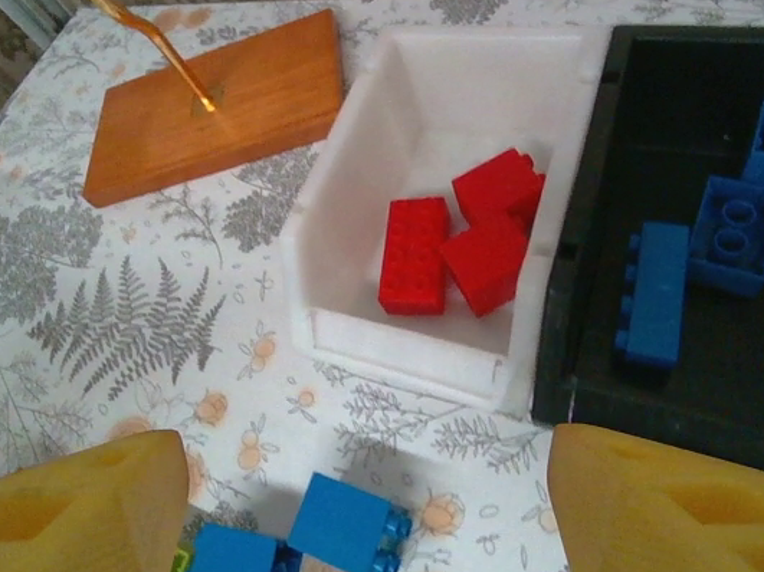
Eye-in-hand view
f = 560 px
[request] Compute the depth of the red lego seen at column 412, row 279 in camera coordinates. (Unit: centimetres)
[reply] 28.9 centimetres
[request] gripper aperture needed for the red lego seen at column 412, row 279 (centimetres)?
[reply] 3.0 centimetres
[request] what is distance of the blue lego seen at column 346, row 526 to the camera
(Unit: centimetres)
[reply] 23.5 centimetres
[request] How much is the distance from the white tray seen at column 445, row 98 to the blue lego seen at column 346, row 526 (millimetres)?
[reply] 235 millimetres
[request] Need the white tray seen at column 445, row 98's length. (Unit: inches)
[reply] 7.3 inches
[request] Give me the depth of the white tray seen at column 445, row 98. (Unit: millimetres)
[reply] 334 millimetres
